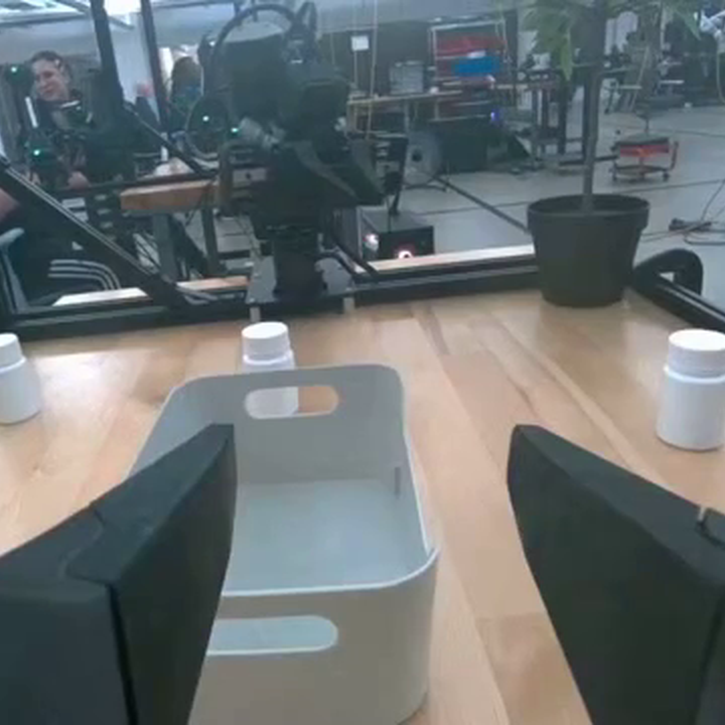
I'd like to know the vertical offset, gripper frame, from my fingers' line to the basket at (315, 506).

Jog 17.5 cm down.

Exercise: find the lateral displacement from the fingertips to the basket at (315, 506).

That's 1.1 cm to the left.

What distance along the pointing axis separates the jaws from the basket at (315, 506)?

Looks like 25.8 cm.

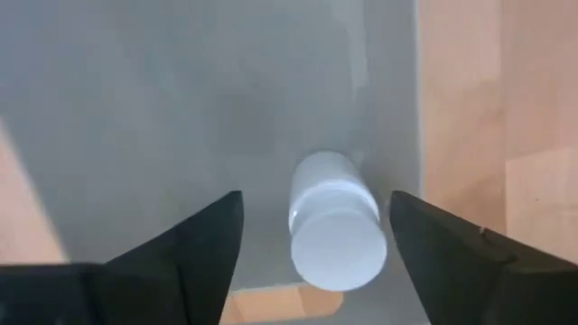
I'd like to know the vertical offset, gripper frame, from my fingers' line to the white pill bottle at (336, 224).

Jog 0.7 cm down.

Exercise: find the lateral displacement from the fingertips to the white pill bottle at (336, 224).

That's 0.8 cm to the right.

